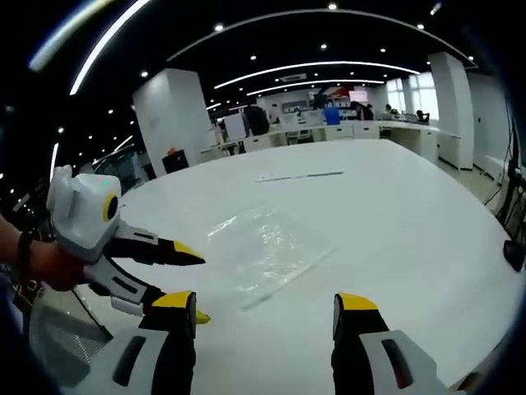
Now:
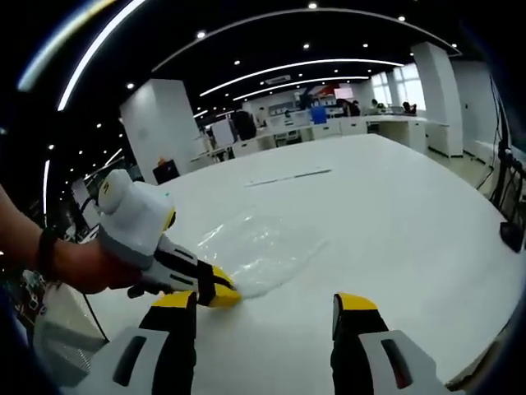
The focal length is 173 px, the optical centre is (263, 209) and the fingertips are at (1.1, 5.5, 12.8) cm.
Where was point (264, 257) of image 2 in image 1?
[272, 256]
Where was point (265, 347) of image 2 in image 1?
[266, 350]
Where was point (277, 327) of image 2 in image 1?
[280, 331]
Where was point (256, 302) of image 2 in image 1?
[261, 303]
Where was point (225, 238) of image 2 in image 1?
[236, 230]
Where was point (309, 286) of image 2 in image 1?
[314, 289]
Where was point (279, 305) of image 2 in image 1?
[284, 308]
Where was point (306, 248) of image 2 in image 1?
[314, 250]
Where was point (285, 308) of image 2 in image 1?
[289, 310]
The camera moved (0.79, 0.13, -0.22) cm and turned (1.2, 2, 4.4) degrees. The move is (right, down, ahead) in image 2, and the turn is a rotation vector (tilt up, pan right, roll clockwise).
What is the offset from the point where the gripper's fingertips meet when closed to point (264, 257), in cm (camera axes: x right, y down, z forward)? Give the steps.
In image 1: (272, 256)
Lens distortion: small
With the camera's turn undone = (272, 256) rotated by (-1.2, -2, -4.4) degrees = (270, 259)
Shift in x = 270 − 264 = 6 px, too small to triangulate
Depth by eye ≈ 25.3 cm
Right of the camera ≈ 0.2 cm
Down from the camera ≈ 7.4 cm
Offset = (right, down, depth) − fingertips = (0.2, 7.4, 25.3) − (1.1, 5.5, 12.8) = (-0.9, 1.9, 12.5) cm
Would closing now pinch that exact spot? no
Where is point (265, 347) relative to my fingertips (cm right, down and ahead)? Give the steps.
In image 1: (266, 350)
Lens distortion: too large to triangulate
Depth by eye ≈ 14.0 cm
Right of the camera ≈ 0.3 cm
Down from the camera ≈ 14.7 cm
Offset = (right, down, depth) − fingertips = (0.3, 14.7, 14.0) − (1.1, 5.5, 12.8) = (-0.8, 9.2, 1.2) cm
Would closing now pinch that exact spot? no
